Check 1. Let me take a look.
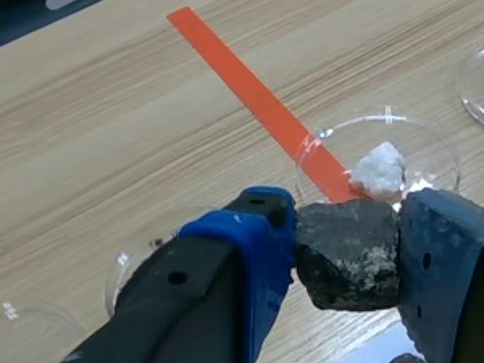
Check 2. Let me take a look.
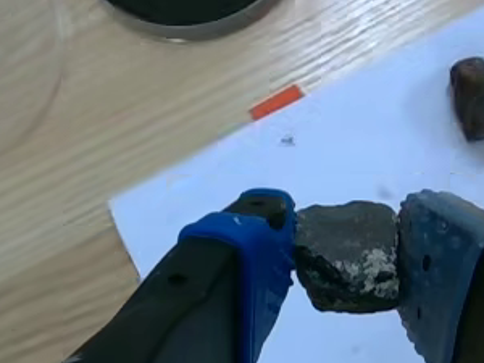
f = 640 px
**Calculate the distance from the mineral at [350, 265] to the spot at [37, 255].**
Roughly 14.1 cm.

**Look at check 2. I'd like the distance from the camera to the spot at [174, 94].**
Roughly 24.0 cm.

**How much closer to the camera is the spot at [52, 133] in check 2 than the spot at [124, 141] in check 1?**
18.1 cm.

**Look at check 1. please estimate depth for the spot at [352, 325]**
Roughly 30.0 cm.

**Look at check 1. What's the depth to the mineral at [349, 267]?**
Roughly 13.3 cm.

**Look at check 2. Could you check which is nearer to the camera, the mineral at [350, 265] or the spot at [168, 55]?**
The mineral at [350, 265].

